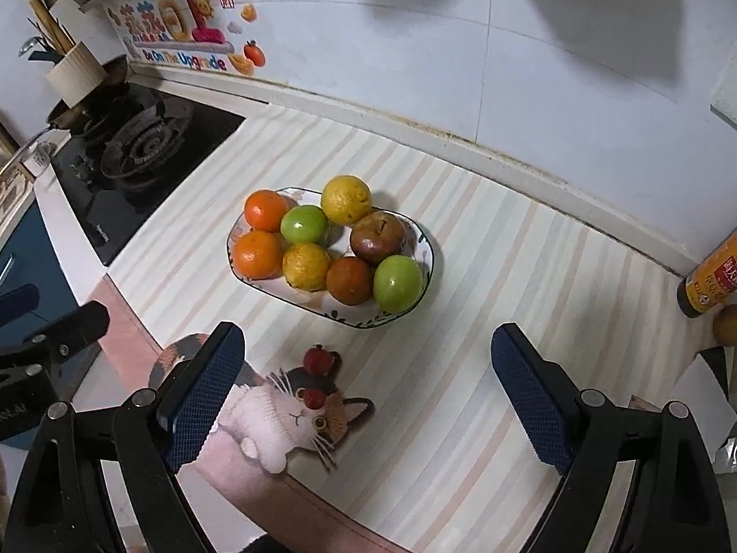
depth of the dark red apple
Use centimetres. A rough figure will do. Spell it out. -> Thirty-eight centimetres
Let's figure out how wide the yellow lemon is. Use centimetres. A rough figure will do. Spell it out. -> Six centimetres
Can you measure the dark red apple at (x=377, y=236) to the yellow lemon at (x=346, y=199), in centimetres? A rough figure will do. Spell it out. -> Six centimetres
